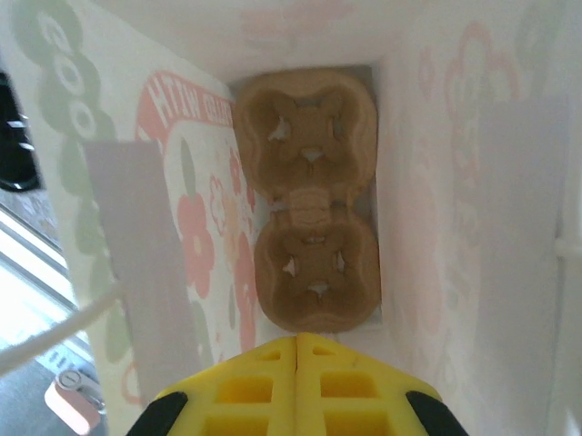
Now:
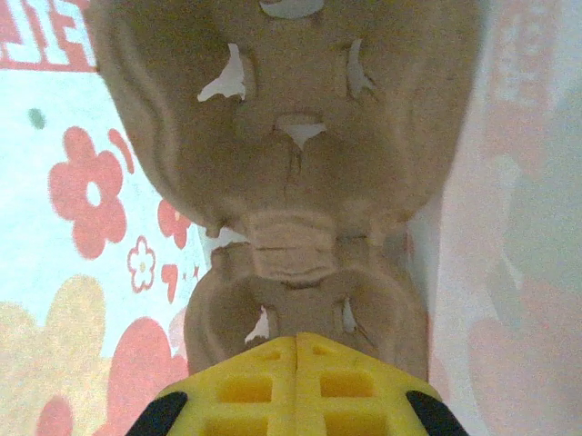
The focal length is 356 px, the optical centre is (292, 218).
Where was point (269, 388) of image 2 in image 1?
on the gripper
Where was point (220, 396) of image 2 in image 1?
on the gripper
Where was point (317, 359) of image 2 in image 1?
on the gripper
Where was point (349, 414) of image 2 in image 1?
on the gripper
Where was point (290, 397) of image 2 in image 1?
on the gripper
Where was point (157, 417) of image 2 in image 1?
on the gripper
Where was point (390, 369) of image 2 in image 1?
on the gripper
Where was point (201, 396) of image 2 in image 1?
on the gripper
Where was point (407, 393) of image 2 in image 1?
on the gripper
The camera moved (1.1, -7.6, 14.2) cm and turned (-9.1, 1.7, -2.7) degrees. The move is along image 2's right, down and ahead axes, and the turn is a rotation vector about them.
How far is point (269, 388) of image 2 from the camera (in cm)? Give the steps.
Same point in image 1: it moves with the camera, so can't triangulate
Estimated depth: about 6.9 cm
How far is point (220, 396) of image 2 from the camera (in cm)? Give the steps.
Same point in image 1: it moves with the camera, so can't triangulate
Estimated depth: about 6.6 cm
